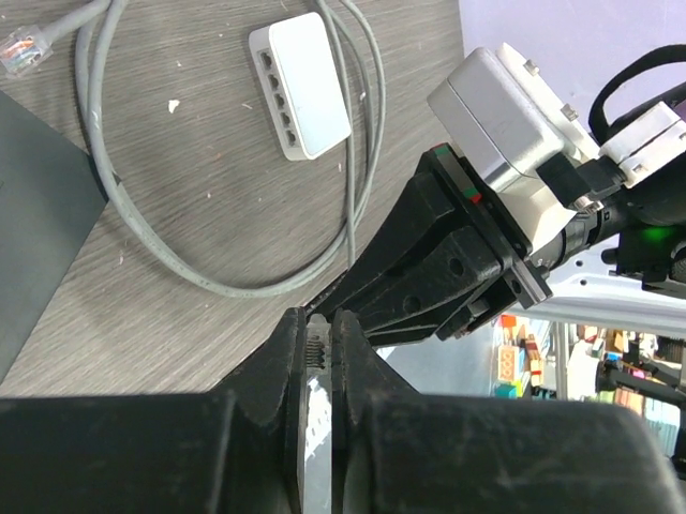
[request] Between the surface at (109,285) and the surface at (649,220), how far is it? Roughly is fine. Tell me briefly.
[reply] Best guess: 11 in.
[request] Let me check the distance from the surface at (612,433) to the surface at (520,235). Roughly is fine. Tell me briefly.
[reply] Just about 6 in.
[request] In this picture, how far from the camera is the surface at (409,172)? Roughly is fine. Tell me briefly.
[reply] That's 22 in.
